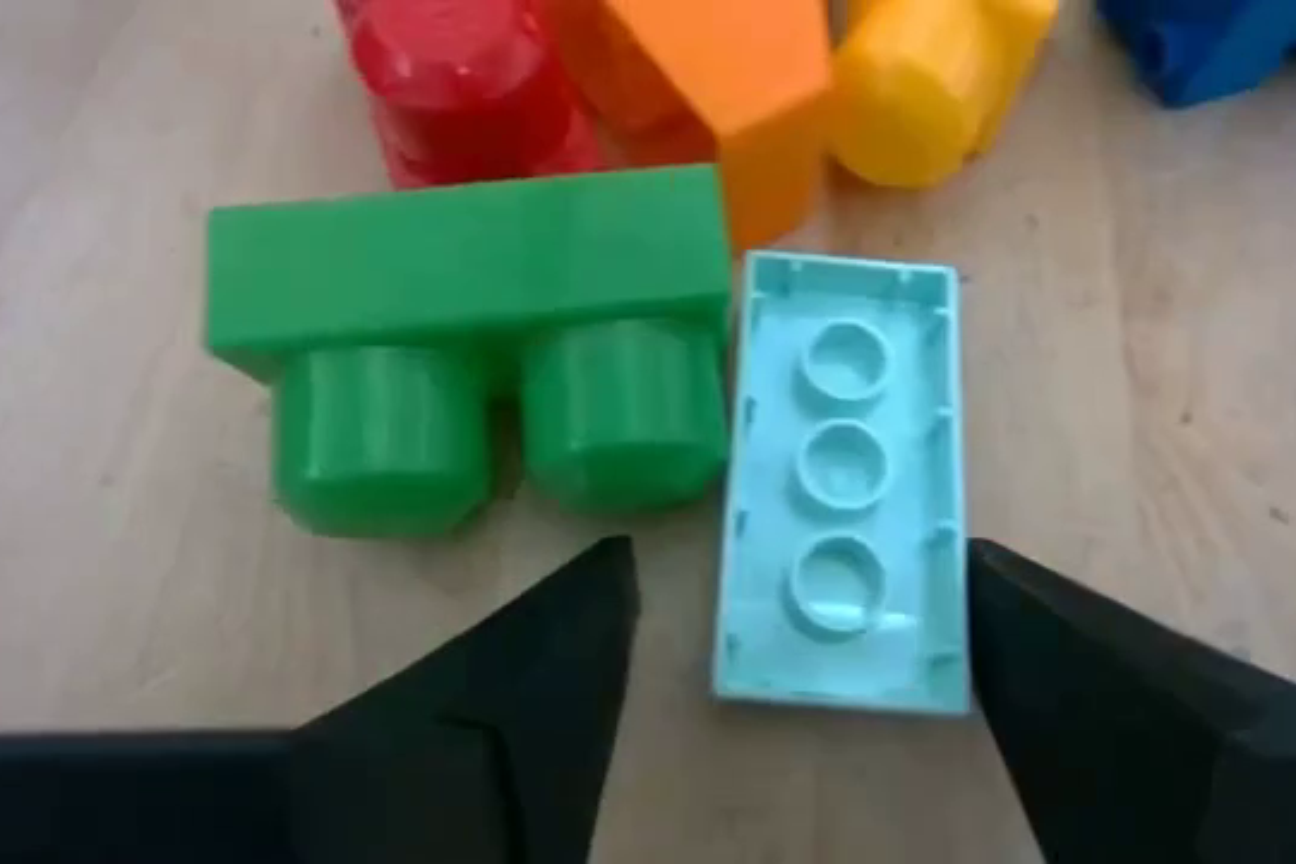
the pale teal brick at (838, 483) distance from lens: 0.10 meters
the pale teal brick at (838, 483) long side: 0.06 meters
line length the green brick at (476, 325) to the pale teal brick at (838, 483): 0.05 meters
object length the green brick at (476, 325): 0.06 meters
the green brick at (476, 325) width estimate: 0.04 meters
